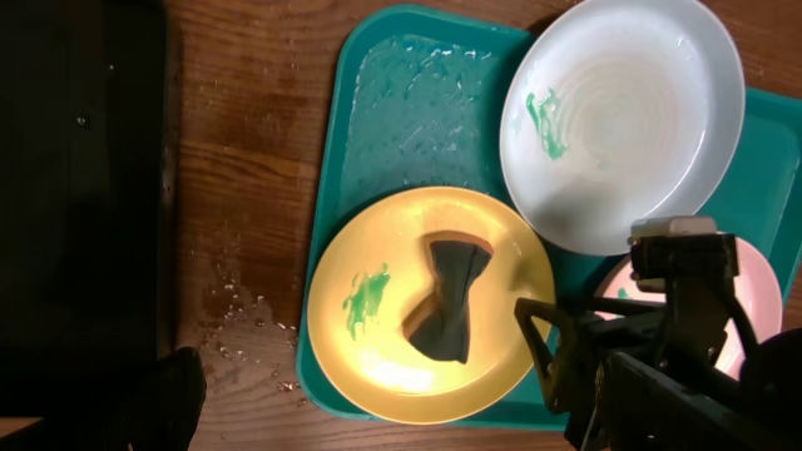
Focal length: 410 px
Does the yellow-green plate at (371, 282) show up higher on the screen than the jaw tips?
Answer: Yes.
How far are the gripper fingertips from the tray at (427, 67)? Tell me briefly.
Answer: roughly 243 millimetres
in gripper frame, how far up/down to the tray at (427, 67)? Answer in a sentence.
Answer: The TCP, moving up or down in the end effector's frame to center on the tray at (427, 67), needs to go 47 millimetres up.
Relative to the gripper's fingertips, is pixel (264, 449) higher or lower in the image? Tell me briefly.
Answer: Pixel (264, 449) is lower in the image.
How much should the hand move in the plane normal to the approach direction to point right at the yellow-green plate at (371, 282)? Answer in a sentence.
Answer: The gripper should go 24 millimetres to the left and 102 millimetres down.
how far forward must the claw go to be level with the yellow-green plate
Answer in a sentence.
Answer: It's 189 millimetres.
